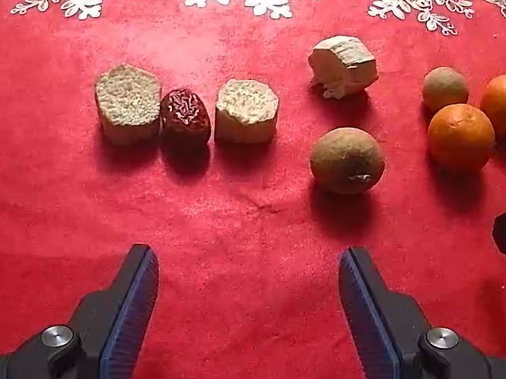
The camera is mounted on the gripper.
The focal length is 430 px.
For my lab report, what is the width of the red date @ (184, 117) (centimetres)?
Maybe 2.0 cm.
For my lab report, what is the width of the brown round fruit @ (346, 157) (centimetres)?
Maybe 2.9 cm.
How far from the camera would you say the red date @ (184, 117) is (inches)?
That's 6.6 in.
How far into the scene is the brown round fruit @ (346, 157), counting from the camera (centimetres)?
That's 15.6 cm.
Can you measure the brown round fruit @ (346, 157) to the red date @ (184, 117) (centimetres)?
Somewhere around 6.5 cm.
